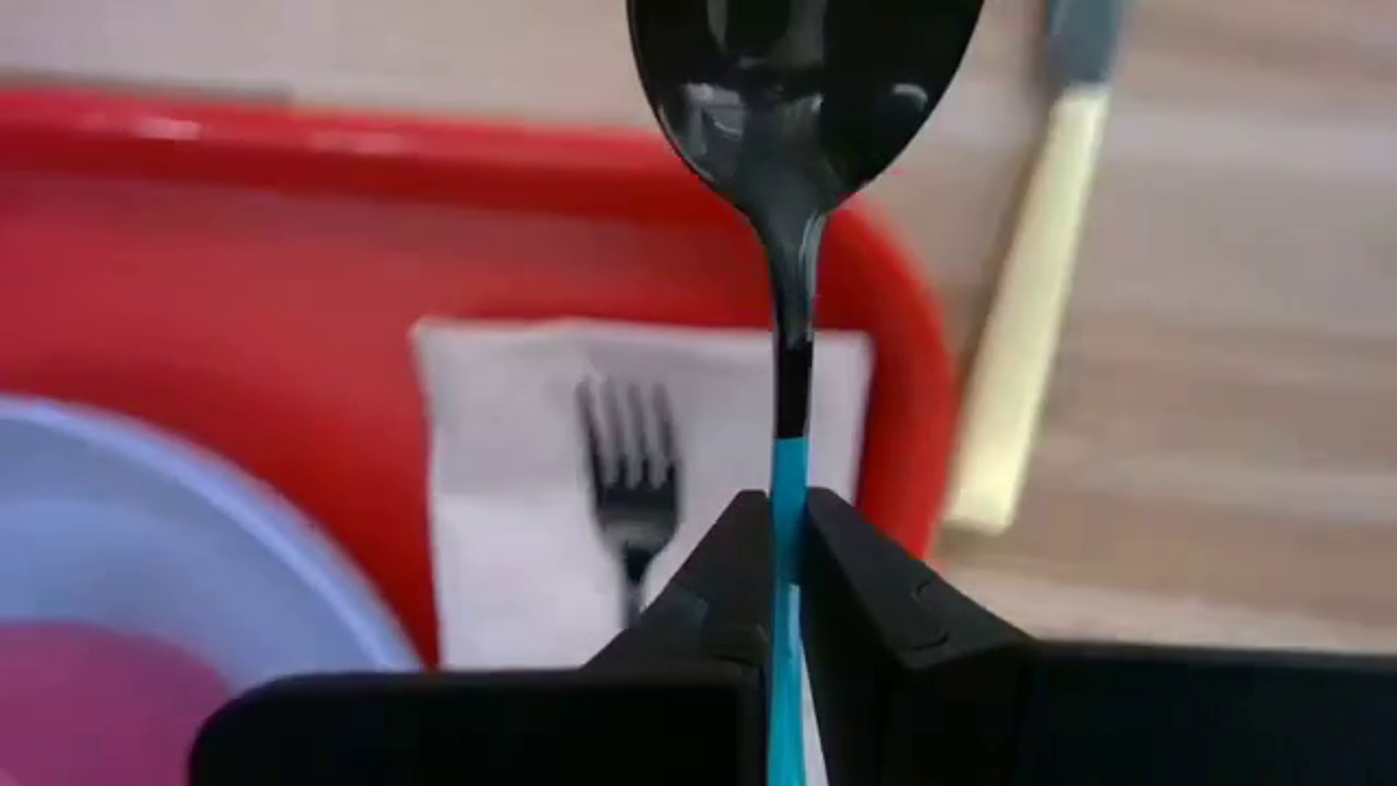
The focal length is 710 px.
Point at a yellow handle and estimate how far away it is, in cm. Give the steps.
Location: (1007, 389)
Edge pixels: (972, 528), (1079, 87)
Apparent size = sqrt((1079 - 972)^2 + (528 - 87)^2) = 454 px
Actual size: about 11.4 cm
Distance from the camera = focal length * actual size / apparent size = 710 * 11.4 / 454 = 17.8 cm
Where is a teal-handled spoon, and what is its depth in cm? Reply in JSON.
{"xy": [793, 84], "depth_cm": 8.8}
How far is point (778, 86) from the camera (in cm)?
8.8
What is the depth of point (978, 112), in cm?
17.4
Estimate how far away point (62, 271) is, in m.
0.22
